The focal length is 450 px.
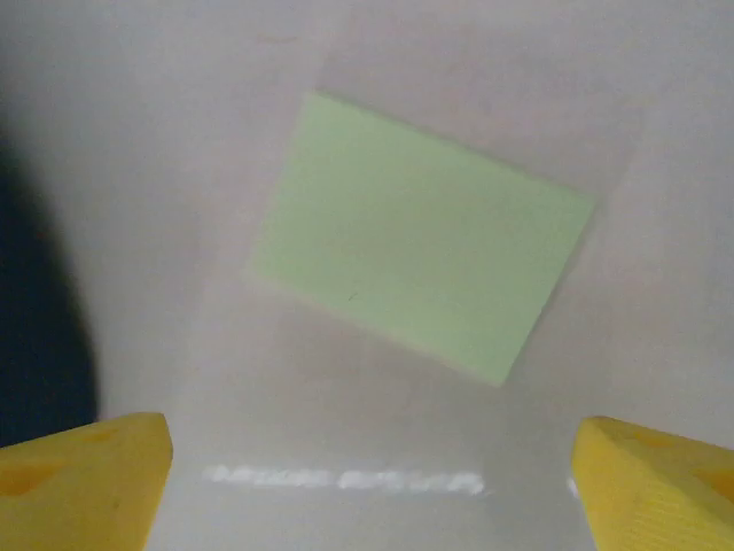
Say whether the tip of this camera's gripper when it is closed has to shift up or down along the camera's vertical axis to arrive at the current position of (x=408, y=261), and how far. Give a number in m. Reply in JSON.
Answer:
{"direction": "up", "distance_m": 0.037}

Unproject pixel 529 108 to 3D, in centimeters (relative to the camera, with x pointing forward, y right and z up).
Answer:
(10.8, 4.0, 4.0)

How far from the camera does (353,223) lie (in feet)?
0.397

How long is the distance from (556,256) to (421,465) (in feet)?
0.228

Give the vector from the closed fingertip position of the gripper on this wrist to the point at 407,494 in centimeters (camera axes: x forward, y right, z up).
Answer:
(3.8, 1.1, -3.1)

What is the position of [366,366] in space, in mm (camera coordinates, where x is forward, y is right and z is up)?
(128, 0, -26)

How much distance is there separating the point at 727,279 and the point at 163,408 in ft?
0.529

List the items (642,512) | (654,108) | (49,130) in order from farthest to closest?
(49,130), (654,108), (642,512)

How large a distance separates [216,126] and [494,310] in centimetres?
9.1

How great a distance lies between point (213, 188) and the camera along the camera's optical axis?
0.128 meters

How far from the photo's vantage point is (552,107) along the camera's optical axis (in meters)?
0.107

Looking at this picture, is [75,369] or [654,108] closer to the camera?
[654,108]

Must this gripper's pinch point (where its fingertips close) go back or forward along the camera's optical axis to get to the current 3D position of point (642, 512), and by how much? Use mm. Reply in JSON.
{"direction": "back", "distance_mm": 22}

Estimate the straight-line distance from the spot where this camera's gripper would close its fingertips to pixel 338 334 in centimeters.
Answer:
3.9

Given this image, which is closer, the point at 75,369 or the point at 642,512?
the point at 642,512

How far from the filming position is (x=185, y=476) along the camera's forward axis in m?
0.147

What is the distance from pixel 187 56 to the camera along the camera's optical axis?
0.123 meters

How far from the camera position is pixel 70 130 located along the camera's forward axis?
0.134m

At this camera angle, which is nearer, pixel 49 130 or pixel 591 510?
pixel 591 510

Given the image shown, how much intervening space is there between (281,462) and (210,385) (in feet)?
0.106

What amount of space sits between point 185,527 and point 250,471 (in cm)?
3.5

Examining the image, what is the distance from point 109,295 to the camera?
141 millimetres

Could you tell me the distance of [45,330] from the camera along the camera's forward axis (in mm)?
148

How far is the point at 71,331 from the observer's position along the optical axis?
0.146 metres

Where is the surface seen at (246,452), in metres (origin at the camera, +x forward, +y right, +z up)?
(0.140, -0.037, -0.055)

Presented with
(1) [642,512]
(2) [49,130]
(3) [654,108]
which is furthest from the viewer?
(2) [49,130]

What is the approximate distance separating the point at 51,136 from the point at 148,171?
3.5cm
